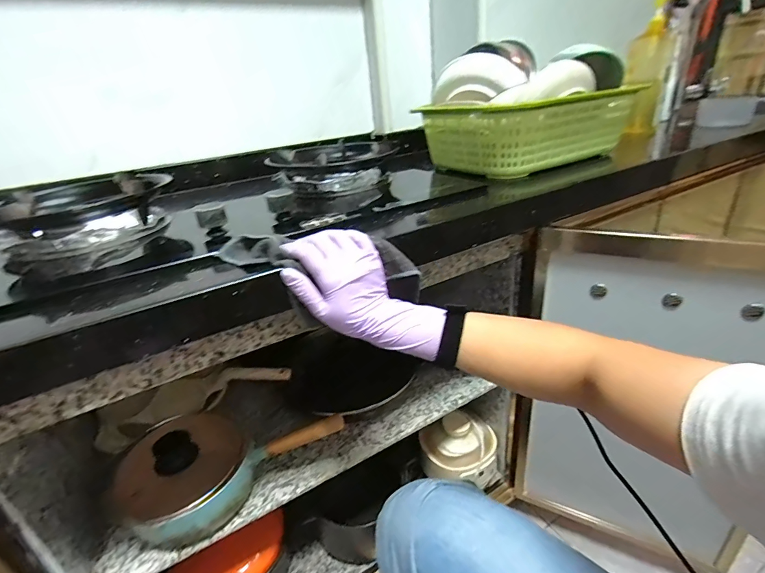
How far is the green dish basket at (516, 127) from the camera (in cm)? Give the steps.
Opposite edges: (411, 112), (647, 87)
Physical size ≈ 46.2 cm
Apparent size = √((647 - 411)² + (112 - 87)²) = 237 px
Focal length ≈ 390 px
Depth = focal length × physical size / apparent size = 390 × 46.2 / 237 = 76.0 cm
